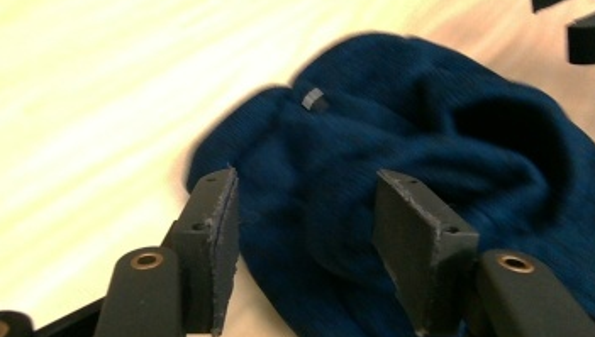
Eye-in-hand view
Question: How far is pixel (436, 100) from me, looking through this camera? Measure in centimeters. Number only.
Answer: 17.7

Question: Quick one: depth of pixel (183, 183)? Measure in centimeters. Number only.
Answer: 17.1

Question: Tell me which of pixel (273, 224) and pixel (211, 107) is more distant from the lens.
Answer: pixel (211, 107)

